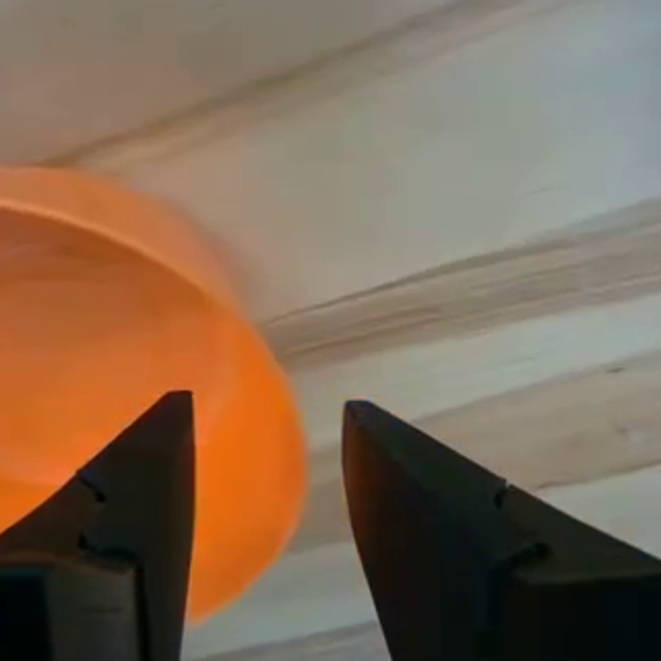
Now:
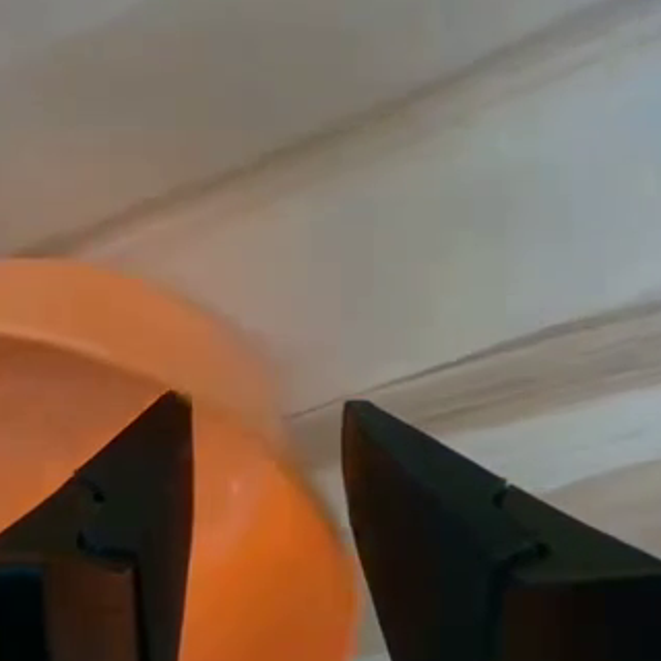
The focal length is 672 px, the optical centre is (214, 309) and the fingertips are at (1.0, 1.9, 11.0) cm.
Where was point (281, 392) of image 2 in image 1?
[254, 301]
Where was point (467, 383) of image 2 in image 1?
[387, 308]
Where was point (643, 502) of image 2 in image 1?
[531, 418]
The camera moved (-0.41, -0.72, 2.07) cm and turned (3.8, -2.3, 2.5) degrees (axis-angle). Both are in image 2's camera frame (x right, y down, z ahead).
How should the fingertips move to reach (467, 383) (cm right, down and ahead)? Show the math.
Same point in image 1: (387, 308)
Lens distortion: small
Corrected for the turn = (387, 308) rotated by (-3.8, 2.3, -2.5) degrees = (417, 345)
Shift in x = 417 - 467 = -50 px
Pixels from centre = 417 - 214 = 203 px
Depth = (focal length × move right - pixels from centre × move ahead) / shift = (672 × (-0.41) - 203 × 2.07) / (-50) = (-275.52 - 420.21) / (-50) = -695.73 / (-50) = 13.9 cm
Right of the camera = (x - centre x) × depth / focal length = (467 - 214) × 13.9 / 672 = 5.2 cm
Down from the camera = (y - centre y) × depth / focal length = (383 - 309) × 13.9 / 672 = 1.5 cm
From the fingertips = (right, down, depth) - fingertips = (5.2, 1.5, 13.9) - (1.0, 1.9, 11.0) = (4.2, -0.4, 2.9) cm
Between the fingers? no
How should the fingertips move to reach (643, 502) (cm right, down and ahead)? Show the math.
Same point in image 1: (531, 418)
Lens distortion: small
Corrected for the turn = (531, 418) rotated by (-3.8, 2.3, -2.5) degrees = (575, 452)
Shift in x = 575 - 643 = -68 px
Pixels from centre = 575 - 214 = 361 px
Depth = (focal length × move right - pixels from centre × move ahead) / shift = (672 × (-0.41) - 361 × 2.07) / (-68) = (-275.52 - 747.27) / (-68) = -1022.79 / (-68) = 15.0 cm
Right of the camera ≈ 9.7 cm
Down from the camera ≈ 4.4 cm
From the fingertips = (right, down, depth) - fingertips = (9.7, 4.4, 15.0) - (1.0, 1.9, 11.0) = (8.7, 2.5, 4.0) cm
Between the fingers? no
